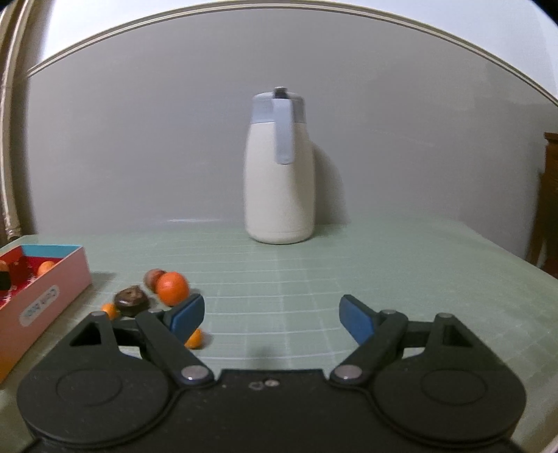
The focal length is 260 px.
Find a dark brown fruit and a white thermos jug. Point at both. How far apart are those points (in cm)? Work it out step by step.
Dark brown fruit: at (130, 301), depth ~ 24.2 cm
White thermos jug: at (279, 187), depth ~ 41.7 cm
Difference in the image plane ~ 22.0 cm
Depth difference = 41.7 - 24.2 = 17.5 cm
Straight-line distance = sqrt(difference in the image plane**2 + depth difference**2) = sqrt(22.0**2 + 17.5**2) = 28.1 cm
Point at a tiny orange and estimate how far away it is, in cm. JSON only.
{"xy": [171, 288], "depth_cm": 26.2}
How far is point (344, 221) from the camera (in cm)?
57.5
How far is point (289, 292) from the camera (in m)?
0.302
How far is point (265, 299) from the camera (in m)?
0.290
